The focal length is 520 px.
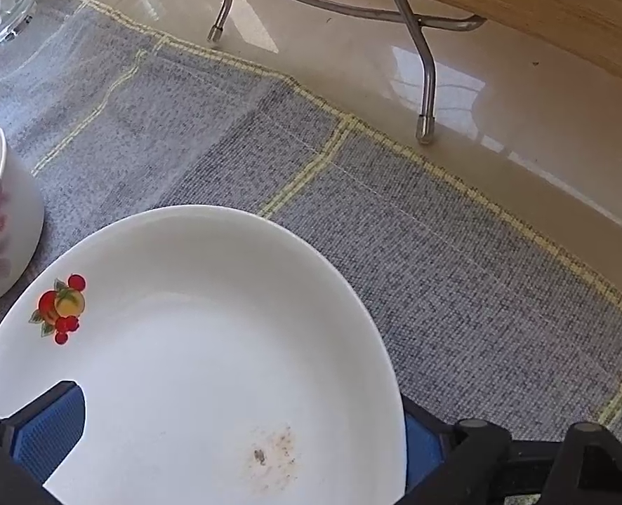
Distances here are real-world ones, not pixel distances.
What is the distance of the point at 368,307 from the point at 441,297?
0.084 feet

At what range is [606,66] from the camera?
128 millimetres

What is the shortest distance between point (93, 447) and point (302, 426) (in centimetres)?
7.5

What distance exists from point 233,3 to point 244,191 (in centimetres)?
14.4

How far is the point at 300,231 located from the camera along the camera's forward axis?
199 mm

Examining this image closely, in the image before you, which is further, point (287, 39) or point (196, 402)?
point (287, 39)

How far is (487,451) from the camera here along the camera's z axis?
0.082m

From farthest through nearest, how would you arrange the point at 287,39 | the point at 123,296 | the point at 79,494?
the point at 287,39 > the point at 123,296 > the point at 79,494

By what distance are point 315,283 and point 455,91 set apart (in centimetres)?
11.7

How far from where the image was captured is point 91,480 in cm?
15.1

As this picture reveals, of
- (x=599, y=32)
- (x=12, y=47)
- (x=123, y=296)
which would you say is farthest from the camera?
(x=12, y=47)

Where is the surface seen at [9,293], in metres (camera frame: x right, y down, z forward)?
(-0.158, 0.021, 0.240)

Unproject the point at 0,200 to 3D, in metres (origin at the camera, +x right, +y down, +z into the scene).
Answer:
(-0.141, -0.025, 0.206)

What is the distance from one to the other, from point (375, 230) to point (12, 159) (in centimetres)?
17.4

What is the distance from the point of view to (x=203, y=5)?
29.8 cm

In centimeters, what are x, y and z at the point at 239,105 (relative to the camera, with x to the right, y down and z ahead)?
(-3.3, -7.1, 24.0)

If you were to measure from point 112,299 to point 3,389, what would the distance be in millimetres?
53

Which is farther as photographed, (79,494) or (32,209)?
(32,209)

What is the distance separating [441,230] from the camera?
18.1cm

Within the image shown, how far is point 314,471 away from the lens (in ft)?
0.432

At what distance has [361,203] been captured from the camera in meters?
0.197

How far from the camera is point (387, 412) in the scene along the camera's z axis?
11.3 centimetres
